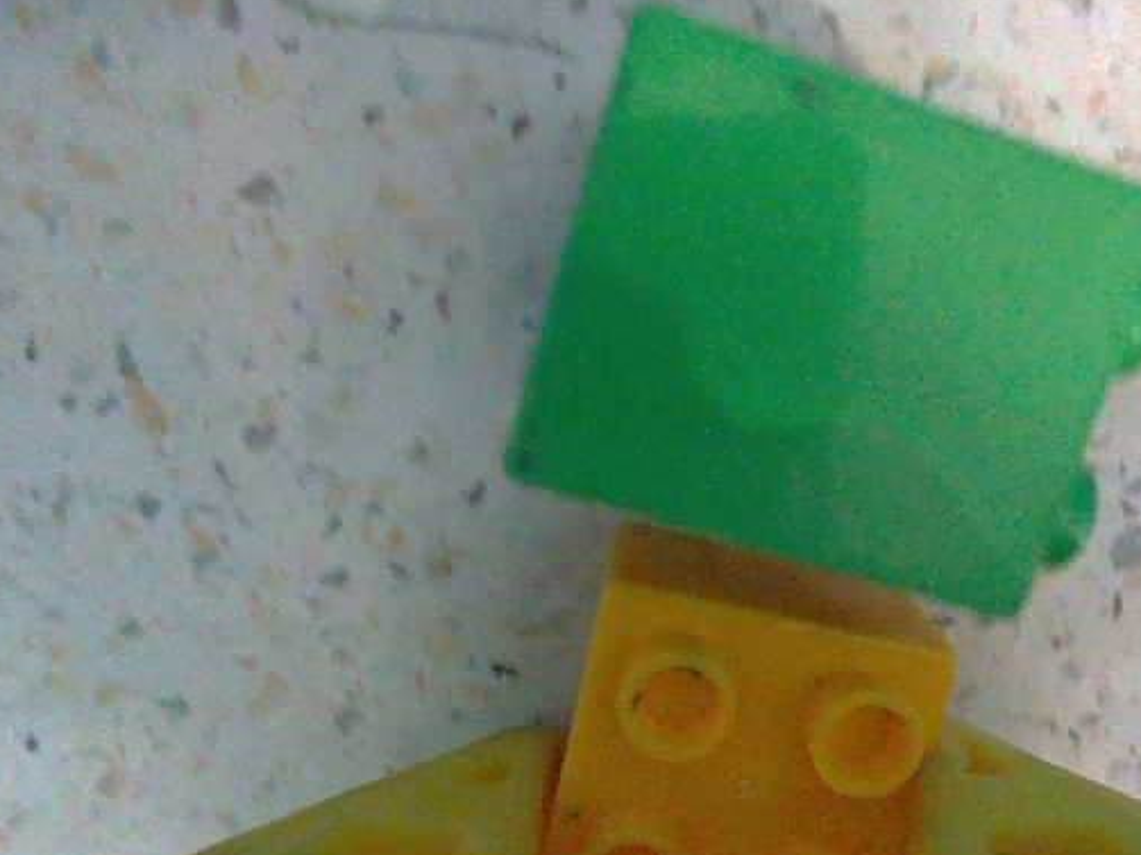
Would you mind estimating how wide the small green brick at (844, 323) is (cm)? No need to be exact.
About 4 cm.
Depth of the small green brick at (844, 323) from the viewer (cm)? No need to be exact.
The depth is 6 cm.
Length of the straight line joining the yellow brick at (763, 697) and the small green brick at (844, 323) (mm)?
I get 32 mm.
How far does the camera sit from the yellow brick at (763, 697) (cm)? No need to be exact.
Roughly 7 cm.
